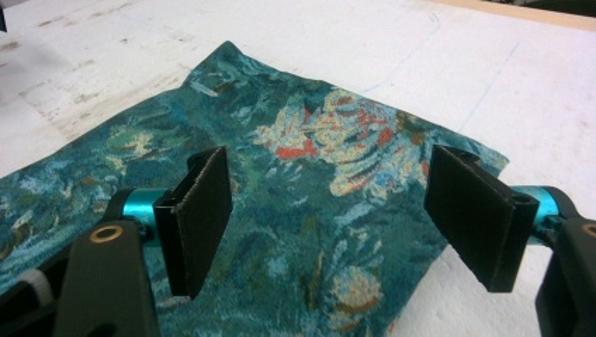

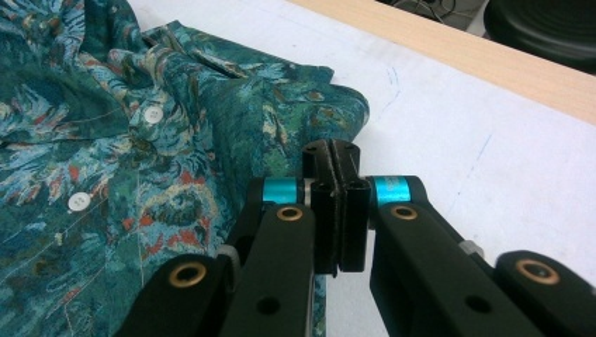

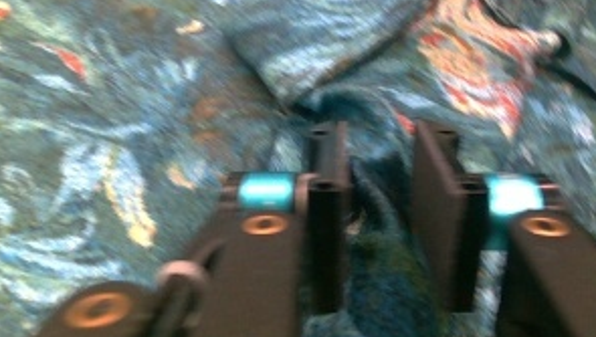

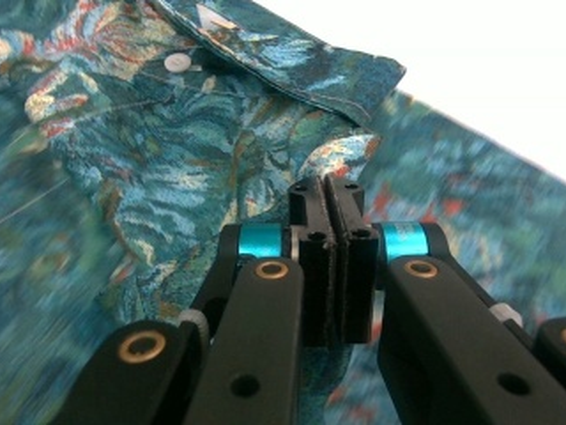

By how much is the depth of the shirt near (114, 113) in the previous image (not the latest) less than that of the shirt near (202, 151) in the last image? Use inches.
1.1 inches.
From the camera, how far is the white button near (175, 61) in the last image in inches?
7.7 inches.
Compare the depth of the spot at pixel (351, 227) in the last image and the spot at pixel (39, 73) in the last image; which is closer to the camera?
The spot at pixel (351, 227) in the last image.
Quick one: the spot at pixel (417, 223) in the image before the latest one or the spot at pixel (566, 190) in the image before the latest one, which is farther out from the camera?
The spot at pixel (566, 190) in the image before the latest one.
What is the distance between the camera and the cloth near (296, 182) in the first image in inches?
6.7 inches.
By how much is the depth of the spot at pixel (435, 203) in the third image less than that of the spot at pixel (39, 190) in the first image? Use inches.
4.1 inches.
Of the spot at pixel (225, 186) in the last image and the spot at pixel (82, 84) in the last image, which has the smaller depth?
The spot at pixel (225, 186) in the last image.
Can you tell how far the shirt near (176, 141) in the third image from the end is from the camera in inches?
8.2 inches.
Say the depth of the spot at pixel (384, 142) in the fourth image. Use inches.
6.5 inches.
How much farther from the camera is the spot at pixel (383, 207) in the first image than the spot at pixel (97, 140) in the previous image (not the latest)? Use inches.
1.0 inches.
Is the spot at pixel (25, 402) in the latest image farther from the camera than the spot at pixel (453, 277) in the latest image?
Yes.
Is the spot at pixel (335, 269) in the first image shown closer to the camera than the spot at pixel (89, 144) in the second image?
Yes.
